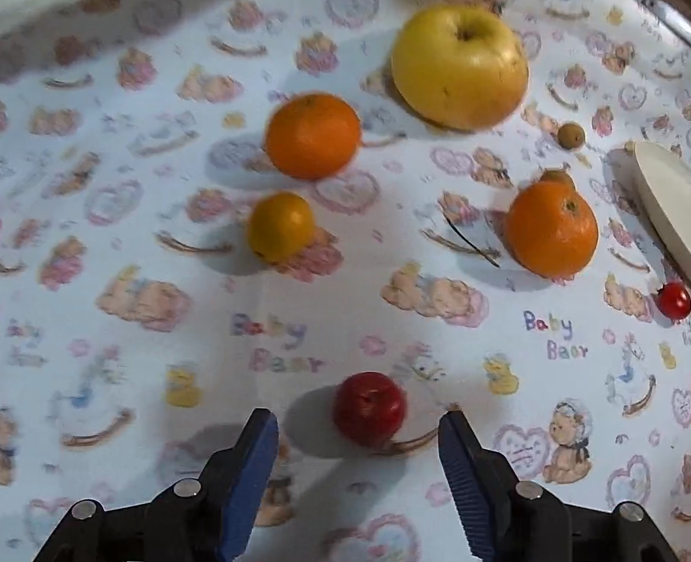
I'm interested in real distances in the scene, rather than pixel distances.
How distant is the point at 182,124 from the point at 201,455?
0.661ft

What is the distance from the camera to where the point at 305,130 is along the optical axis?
164 millimetres

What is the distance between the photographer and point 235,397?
0.130 m

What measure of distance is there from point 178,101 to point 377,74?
14.3 cm

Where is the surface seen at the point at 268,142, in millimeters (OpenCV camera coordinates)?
(-38, -69, 171)

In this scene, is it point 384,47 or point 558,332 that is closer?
point 558,332

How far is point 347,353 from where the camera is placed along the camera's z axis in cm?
14.4

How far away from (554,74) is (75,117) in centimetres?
38.2

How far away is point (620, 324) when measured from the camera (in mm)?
166

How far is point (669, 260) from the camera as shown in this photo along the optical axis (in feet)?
0.665

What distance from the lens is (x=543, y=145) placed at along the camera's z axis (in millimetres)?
244

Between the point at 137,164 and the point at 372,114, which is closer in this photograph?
the point at 137,164

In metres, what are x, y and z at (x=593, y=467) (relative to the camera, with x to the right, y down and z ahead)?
(0.114, 0.082, 0.124)

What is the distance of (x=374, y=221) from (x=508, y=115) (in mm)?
123

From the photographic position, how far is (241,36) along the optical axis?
0.208m

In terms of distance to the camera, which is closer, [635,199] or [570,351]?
[570,351]

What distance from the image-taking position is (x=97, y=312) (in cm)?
14.1
